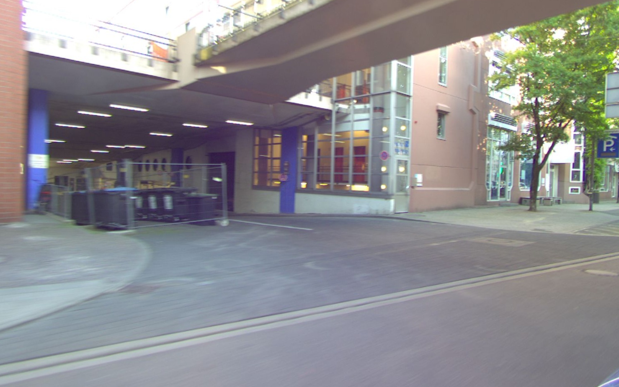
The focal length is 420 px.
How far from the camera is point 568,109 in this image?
21.6 metres

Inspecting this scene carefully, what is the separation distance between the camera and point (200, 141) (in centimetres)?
3144

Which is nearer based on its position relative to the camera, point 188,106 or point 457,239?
point 457,239

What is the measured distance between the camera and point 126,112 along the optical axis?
19857 millimetres

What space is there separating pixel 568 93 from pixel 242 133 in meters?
16.9

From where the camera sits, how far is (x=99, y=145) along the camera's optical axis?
108 feet

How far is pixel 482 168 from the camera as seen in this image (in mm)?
23792

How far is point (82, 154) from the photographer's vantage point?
37601mm

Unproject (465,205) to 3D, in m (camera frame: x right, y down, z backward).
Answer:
(8.15, 0.57, -22.61)

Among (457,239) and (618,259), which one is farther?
(457,239)

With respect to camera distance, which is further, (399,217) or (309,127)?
(309,127)

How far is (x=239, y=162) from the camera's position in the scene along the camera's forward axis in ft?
85.5

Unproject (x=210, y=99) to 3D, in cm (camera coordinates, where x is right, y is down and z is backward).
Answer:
(-397, -361, -1629)

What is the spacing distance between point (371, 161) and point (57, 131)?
19.3m

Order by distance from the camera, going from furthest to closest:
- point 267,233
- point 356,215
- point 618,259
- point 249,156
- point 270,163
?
point 270,163 > point 249,156 > point 356,215 > point 267,233 > point 618,259

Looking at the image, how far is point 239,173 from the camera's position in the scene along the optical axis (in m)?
26.1

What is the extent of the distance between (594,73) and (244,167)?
1884 cm

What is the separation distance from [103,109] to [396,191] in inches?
562

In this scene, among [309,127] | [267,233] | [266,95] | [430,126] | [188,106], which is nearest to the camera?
[267,233]

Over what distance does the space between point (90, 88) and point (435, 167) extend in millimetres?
15374

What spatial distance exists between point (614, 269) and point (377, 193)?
36.3 ft

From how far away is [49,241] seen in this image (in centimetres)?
809

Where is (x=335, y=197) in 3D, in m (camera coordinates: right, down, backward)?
(1.22, 0.19, -20.34)
